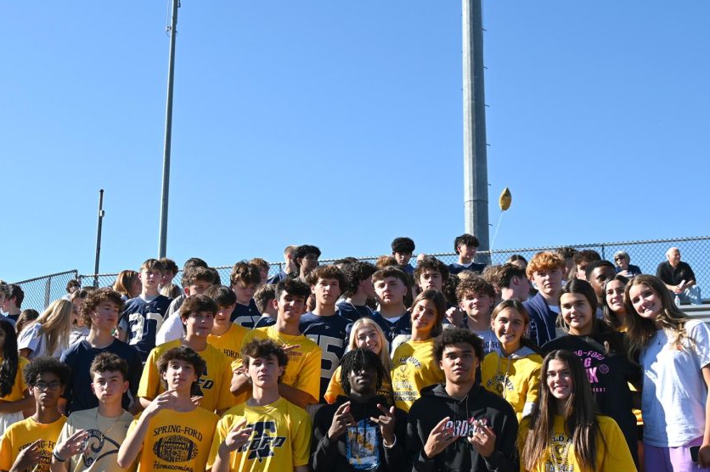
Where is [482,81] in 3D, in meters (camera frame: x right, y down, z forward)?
(2.06, -2.49, 14.25)

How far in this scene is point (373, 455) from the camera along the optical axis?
466 cm

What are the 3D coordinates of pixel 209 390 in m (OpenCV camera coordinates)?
(-0.99, 1.05, 5.81)

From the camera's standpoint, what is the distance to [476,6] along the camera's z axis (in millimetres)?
14471

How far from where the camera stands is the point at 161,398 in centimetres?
474

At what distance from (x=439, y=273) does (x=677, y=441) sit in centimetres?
301

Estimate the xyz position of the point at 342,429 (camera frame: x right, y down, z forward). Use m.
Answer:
(-0.07, 1.03, 4.56)

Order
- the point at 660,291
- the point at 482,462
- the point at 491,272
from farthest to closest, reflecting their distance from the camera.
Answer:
1. the point at 491,272
2. the point at 660,291
3. the point at 482,462

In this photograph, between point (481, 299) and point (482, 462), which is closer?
point (482, 462)

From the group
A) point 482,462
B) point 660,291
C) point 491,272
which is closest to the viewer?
point 482,462

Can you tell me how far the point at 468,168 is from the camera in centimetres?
1382

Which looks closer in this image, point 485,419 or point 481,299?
point 485,419

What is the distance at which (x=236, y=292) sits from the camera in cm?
826

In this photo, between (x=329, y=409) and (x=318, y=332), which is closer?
(x=329, y=409)

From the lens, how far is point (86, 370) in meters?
6.06

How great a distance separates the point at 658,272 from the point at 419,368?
10129 mm

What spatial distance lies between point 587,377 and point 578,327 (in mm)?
933

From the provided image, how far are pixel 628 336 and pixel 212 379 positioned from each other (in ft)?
8.99

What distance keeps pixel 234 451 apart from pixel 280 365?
2.26 ft

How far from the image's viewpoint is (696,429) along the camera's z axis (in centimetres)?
502

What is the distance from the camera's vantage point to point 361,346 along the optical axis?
5.49 meters

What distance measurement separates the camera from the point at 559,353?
470cm

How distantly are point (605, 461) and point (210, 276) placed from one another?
13.3ft
